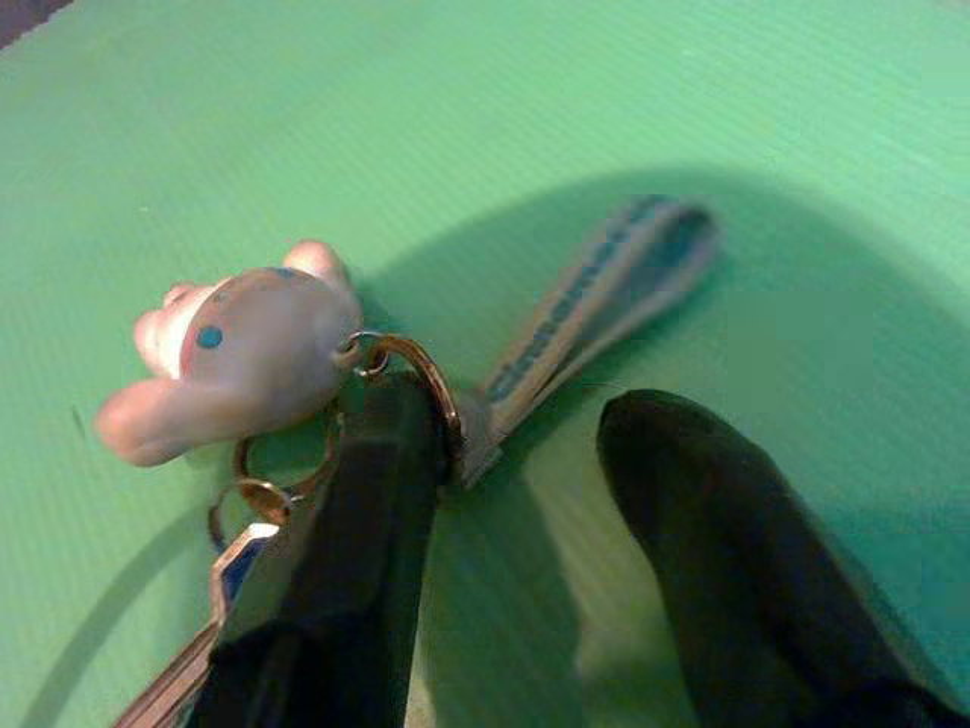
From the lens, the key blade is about 10.1 centimeters away.
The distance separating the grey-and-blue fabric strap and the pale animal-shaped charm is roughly 6.2 centimeters.
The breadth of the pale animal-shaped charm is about 2.8 centimeters.
